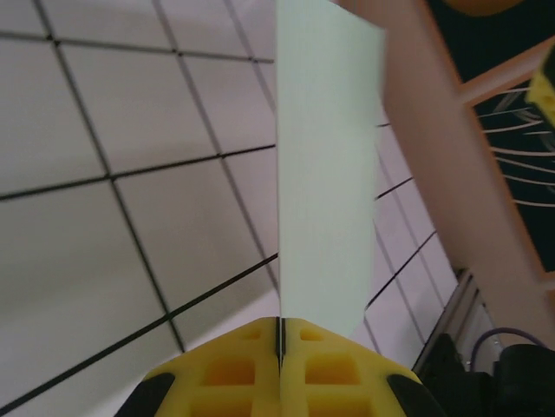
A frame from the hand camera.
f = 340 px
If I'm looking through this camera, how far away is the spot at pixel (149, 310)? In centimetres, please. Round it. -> 22 centimetres
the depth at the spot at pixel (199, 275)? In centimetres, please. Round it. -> 25 centimetres
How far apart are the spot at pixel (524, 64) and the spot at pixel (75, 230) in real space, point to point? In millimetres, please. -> 651 millimetres
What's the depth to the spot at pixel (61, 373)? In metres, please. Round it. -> 0.18 metres
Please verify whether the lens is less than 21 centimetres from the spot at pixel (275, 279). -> No
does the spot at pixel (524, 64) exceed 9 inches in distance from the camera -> Yes
